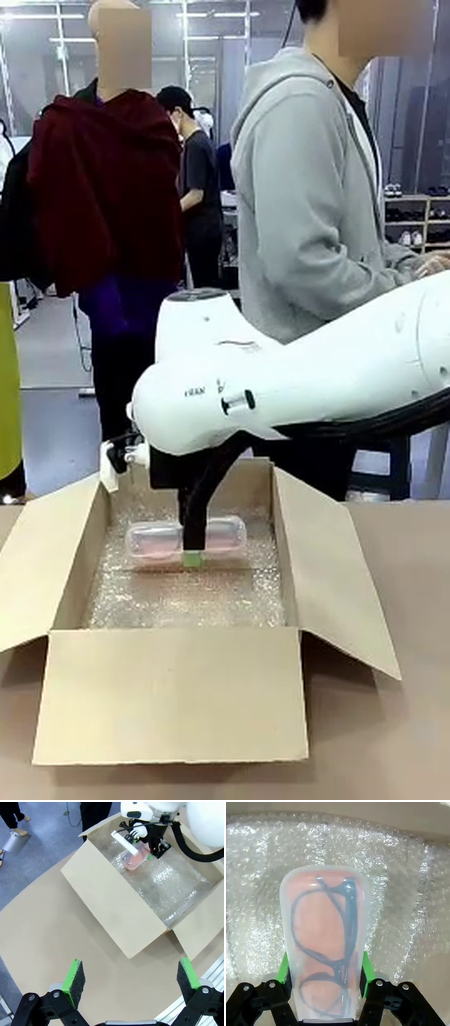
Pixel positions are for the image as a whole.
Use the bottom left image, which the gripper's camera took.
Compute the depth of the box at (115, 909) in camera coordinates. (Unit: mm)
The depth of the box at (115, 909) is 438 millimeters.
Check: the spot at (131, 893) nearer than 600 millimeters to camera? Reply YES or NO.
YES
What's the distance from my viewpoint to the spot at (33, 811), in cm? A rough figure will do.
The z-distance from the camera to the spot at (33, 811) is 185 centimeters.
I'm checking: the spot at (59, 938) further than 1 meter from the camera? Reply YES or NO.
NO
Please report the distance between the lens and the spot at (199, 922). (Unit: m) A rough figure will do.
From the viewpoint of this photo, the spot at (199, 922) is 0.40 meters away.
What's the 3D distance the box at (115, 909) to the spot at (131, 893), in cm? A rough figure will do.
The estimated distance from the spot at (131, 893) to the box at (115, 909) is 6 centimeters.
